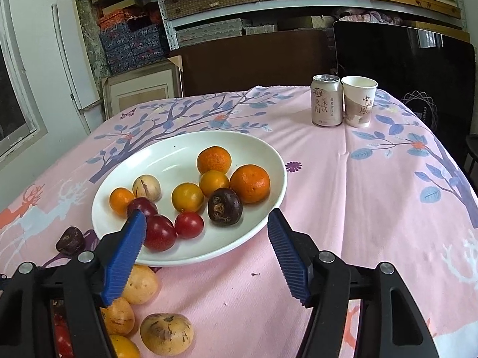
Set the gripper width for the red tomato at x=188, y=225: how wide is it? Approximately 3.0 centimeters.
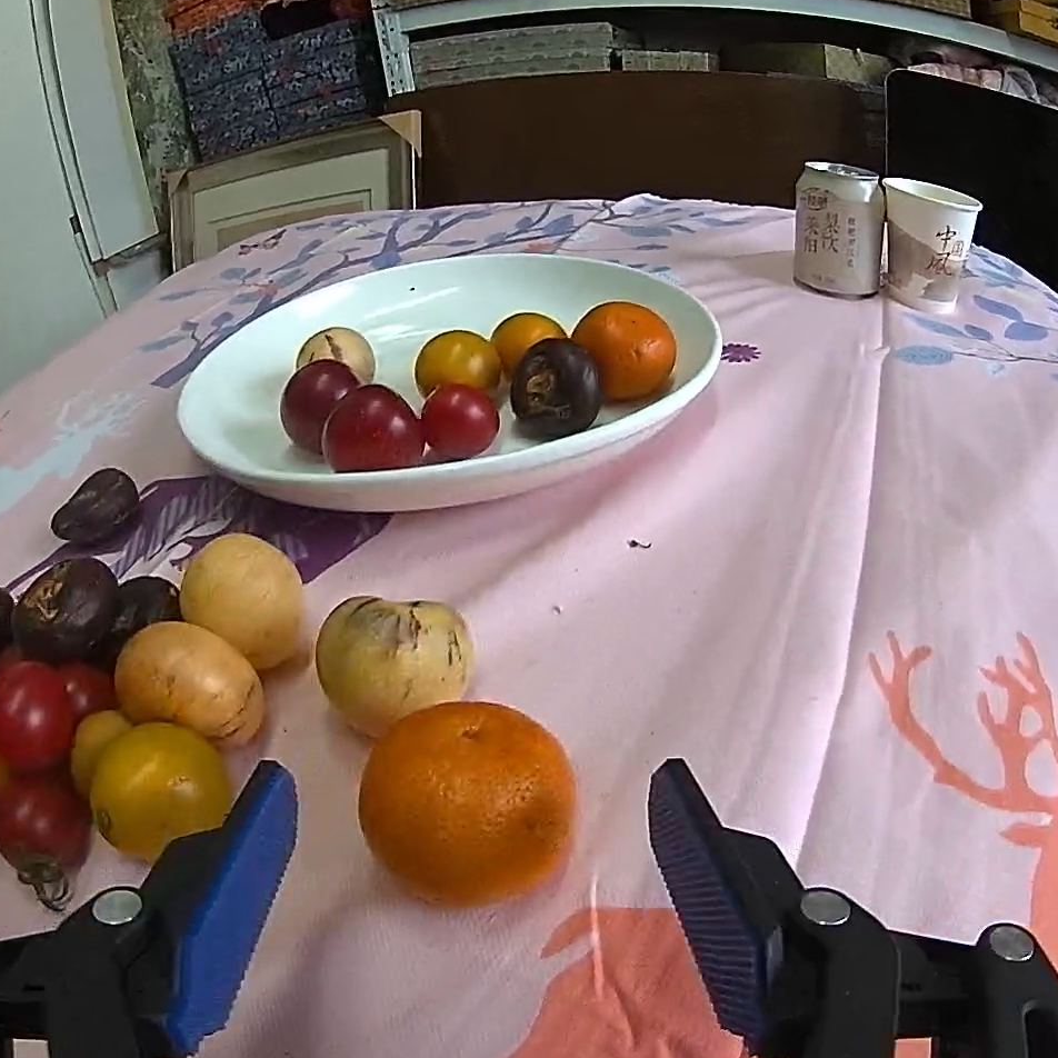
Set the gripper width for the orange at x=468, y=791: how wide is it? Approximately 4.5 centimeters.
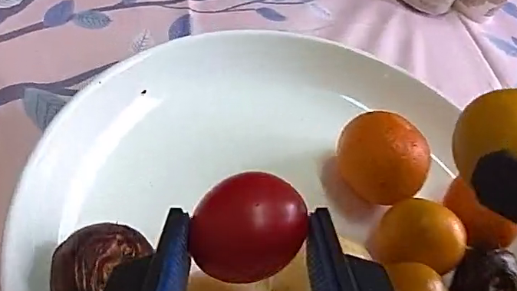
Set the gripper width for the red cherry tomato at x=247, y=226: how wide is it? Approximately 3.2 centimeters.
